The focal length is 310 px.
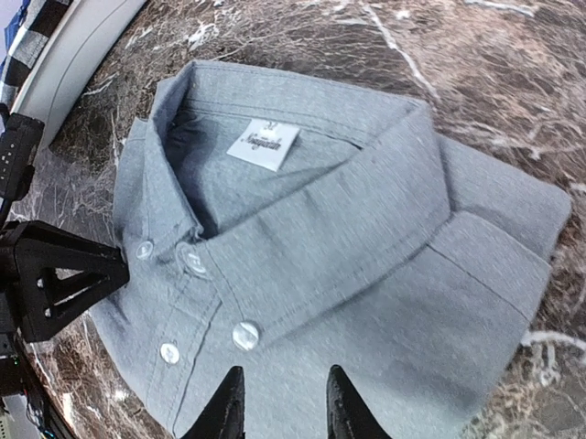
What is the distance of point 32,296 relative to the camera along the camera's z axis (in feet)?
0.47

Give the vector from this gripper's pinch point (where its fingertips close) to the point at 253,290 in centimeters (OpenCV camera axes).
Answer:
(-1.3, -2.3, 3.2)

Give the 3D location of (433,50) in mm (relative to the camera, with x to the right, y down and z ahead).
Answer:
(80, -91, 139)

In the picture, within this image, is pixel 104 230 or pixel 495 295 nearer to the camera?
pixel 495 295

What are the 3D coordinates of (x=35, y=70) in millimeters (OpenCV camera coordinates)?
(-254, -152, 223)

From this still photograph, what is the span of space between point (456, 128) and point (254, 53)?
0.14 metres

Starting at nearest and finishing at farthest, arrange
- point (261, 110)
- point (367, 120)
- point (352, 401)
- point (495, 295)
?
1. point (352, 401)
2. point (495, 295)
3. point (367, 120)
4. point (261, 110)

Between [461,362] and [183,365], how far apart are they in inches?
5.17

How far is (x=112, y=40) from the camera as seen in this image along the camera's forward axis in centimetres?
27.5

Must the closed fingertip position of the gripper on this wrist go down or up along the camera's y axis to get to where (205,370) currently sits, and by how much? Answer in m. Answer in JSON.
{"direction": "down", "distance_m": 0.024}

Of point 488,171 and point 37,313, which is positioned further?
point 37,313

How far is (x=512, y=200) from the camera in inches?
3.91

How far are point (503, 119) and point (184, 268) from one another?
0.579 ft

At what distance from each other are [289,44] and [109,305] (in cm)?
21.8

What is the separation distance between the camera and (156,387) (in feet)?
0.50

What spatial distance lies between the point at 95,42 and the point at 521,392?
447 mm

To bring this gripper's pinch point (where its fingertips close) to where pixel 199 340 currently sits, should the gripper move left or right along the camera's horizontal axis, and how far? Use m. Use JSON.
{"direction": "left", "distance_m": 0.043}

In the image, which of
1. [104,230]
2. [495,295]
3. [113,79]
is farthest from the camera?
[113,79]

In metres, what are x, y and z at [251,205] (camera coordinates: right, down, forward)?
(-0.015, -0.007, 0.139)

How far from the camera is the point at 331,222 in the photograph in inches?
4.59

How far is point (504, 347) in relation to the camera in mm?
86

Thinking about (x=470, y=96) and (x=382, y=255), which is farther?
(x=470, y=96)

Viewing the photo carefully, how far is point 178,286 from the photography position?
157 mm

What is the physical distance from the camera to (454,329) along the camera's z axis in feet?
0.30

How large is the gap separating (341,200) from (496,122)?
91 mm

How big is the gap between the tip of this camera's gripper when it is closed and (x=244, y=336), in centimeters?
3.8

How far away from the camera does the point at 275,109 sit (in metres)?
0.14
